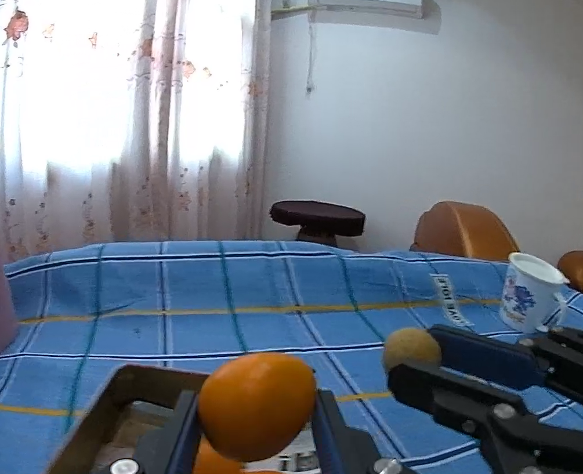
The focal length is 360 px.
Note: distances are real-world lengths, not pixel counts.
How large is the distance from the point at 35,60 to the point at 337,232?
1.821 metres

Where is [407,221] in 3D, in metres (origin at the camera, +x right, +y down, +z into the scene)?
(0.846, -0.139, 2.510)

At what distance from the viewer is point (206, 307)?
15.24 inches

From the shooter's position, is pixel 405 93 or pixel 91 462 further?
pixel 405 93

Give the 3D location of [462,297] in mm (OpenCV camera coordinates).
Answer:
(260, 79, 487)

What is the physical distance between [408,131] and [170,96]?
1.660 meters

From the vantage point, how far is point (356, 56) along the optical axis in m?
2.365

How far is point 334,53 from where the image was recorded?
2.403m

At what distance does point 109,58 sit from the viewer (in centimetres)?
108.2

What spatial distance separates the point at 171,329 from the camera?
0.346 m

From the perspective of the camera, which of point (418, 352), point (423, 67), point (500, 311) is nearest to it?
point (418, 352)

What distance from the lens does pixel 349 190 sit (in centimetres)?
257.9

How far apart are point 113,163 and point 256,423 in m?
1.389

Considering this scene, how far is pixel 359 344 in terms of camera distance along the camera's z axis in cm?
35.7

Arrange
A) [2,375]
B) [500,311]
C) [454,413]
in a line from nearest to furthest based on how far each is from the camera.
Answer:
[454,413], [2,375], [500,311]

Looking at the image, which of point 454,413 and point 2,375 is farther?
point 2,375

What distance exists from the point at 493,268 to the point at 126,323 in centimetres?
57.1

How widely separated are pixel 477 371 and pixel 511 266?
40.8 centimetres

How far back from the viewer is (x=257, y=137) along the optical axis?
7.891 feet

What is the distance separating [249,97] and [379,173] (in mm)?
1044

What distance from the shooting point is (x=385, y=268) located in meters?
0.474

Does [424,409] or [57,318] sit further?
[57,318]

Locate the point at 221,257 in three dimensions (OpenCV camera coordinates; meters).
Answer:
(-0.086, 0.024, 0.433)
